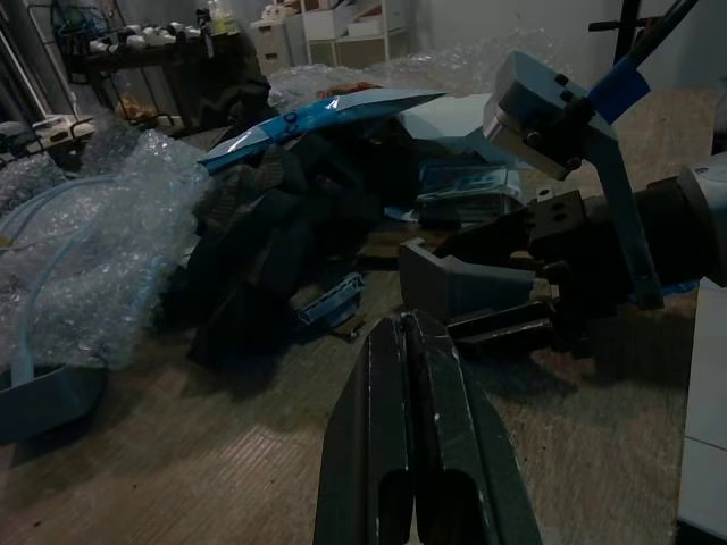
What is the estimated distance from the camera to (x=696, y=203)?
0.624 ft

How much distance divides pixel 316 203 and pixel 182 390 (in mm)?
128

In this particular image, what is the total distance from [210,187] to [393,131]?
6.83 inches

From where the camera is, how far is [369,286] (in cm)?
29.6

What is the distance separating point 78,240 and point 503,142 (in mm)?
216

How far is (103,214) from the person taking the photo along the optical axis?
0.246 m

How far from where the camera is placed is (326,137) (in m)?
0.321

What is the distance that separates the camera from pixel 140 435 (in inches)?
8.60

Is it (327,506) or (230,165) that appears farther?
(230,165)

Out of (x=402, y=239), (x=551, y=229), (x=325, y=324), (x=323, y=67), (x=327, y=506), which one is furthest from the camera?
(x=323, y=67)

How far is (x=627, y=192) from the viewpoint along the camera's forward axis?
180 mm

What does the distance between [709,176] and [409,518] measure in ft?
0.634

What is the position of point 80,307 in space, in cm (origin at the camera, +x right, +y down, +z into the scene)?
(-14.0, 1.8, 22.5)

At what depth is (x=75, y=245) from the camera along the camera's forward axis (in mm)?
241

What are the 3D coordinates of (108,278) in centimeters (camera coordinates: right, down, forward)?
(-12.9, 0.4, 23.1)

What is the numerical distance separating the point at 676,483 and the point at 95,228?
280 millimetres

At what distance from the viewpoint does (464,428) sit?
0.070 metres

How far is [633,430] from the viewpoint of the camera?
0.185 meters

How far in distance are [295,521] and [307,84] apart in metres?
0.497

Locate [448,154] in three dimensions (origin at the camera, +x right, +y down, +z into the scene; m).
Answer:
(0.066, -0.096, 0.390)

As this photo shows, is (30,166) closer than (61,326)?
No

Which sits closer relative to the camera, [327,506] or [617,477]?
[327,506]

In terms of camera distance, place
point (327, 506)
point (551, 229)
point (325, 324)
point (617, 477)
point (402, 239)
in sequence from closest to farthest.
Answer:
1. point (327, 506)
2. point (617, 477)
3. point (551, 229)
4. point (325, 324)
5. point (402, 239)
